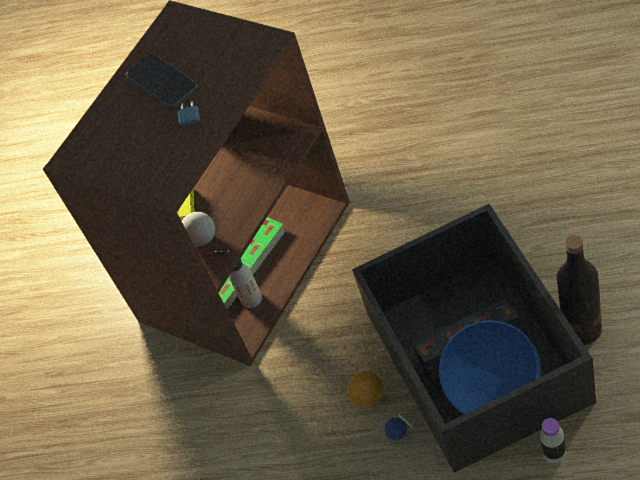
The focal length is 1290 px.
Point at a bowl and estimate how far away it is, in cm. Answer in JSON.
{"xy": [486, 364], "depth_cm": 245.4}
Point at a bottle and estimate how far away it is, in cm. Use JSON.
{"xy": [580, 292], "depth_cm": 234.9}
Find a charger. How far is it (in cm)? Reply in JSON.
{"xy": [188, 115], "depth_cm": 230.9}
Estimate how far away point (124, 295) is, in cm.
266.4
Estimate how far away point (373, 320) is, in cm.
257.1
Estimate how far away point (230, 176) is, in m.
2.57
